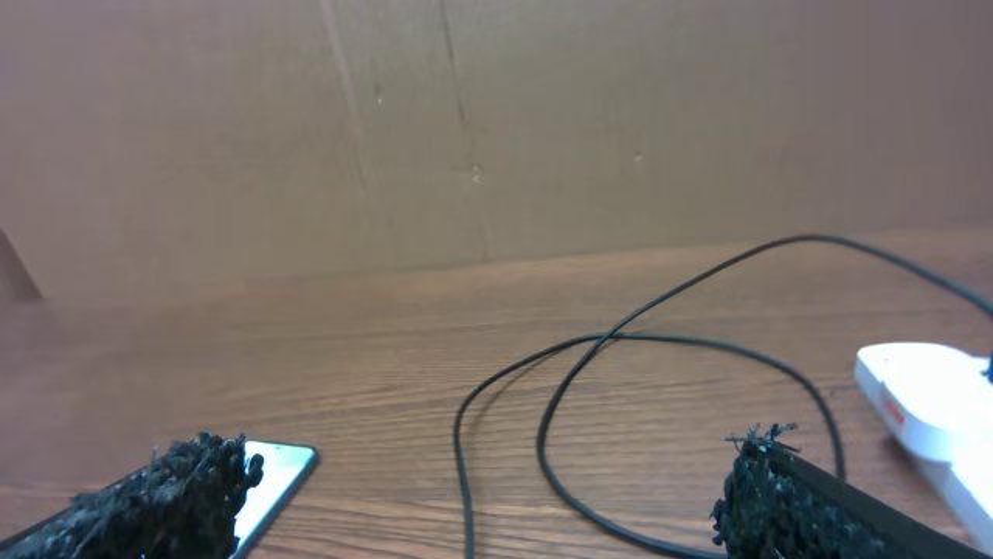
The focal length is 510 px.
Question: For alignment with the white adapter, would you move the gripper left or right?
Answer: Right

Question: In the approach direction, what's the distance between the fingertips and the white adapter in cm?
Answer: Approx. 14.7 cm

